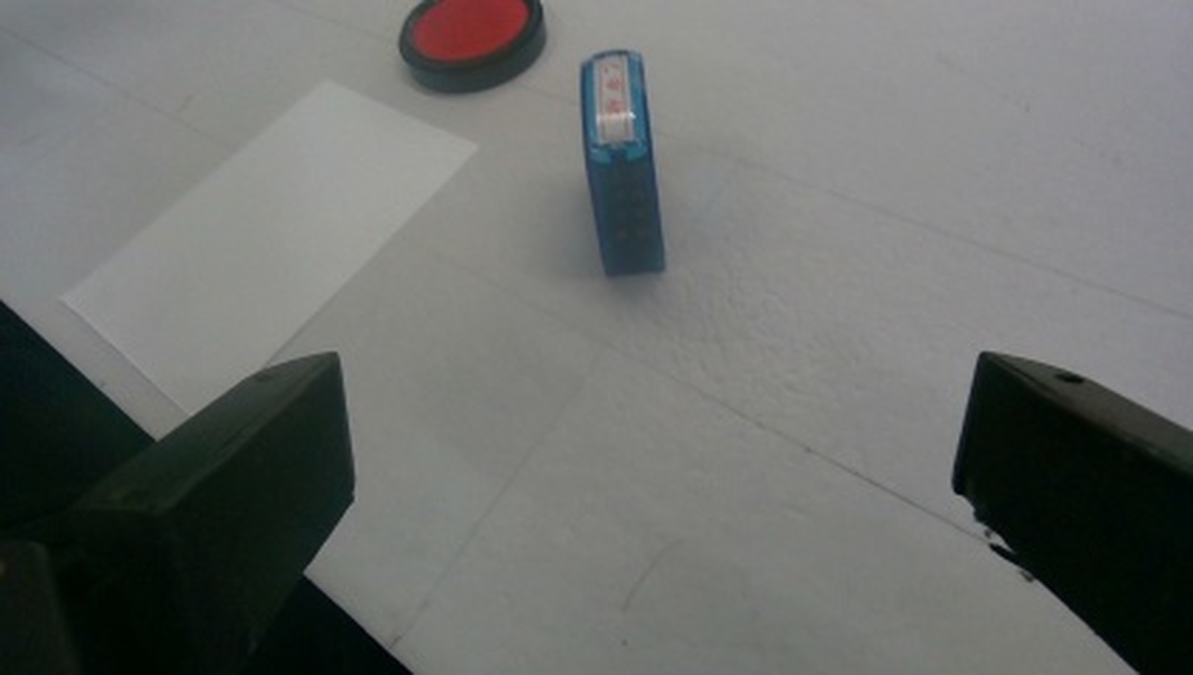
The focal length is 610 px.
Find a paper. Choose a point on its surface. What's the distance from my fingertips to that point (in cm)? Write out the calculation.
Where the fingertips would meet: at (643, 372), depth ≈ 11.2 cm
Paper: at (218, 282), depth ≈ 24.1 cm
Forward = object depth - fingertip depth = 24.1 - 11.2 = 12.9 cm
Right of the fingertips ≈ -15.9 cm
Down from the fingertips ≈ -2.8 cm
Distance = √(forward² + right² + down²) = √(12.9² + (-15.9)² + (-2.8)²) = 20.7 cm
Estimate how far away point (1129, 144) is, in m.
0.210
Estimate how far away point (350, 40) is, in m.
0.312
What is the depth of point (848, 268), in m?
0.202
